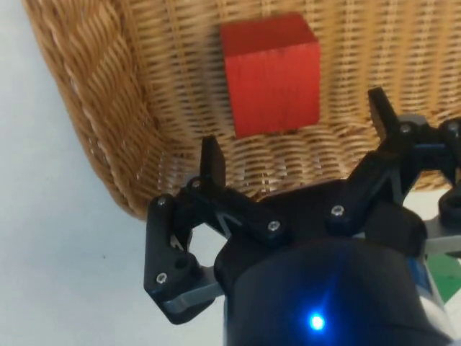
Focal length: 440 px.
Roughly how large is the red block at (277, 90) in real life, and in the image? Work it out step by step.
Real span: about 6.6 cm
Edge pixels: (266, 18), (283, 130)
Span in pixels = sqrt((283 - 266)^2 + (130 - 18)^2) = 113 px
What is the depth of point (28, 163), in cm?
33.5
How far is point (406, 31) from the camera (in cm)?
27.8
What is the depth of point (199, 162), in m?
0.318
